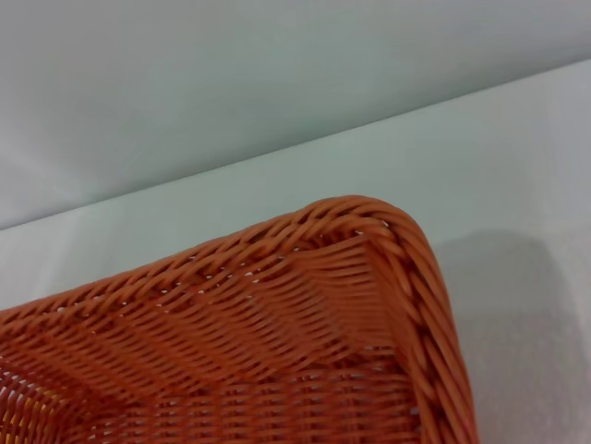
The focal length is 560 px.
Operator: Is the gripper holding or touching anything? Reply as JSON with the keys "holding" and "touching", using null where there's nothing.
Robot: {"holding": null, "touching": null}
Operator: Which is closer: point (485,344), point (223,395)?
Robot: point (485,344)
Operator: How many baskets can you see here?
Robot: Just one
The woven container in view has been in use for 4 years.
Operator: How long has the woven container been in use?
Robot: It has been in use for 4 years.
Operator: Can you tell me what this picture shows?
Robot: It shows the corner of an orange-red woven basket with a braided rim, sitting on a pale surface near a plain whitish backdrop.
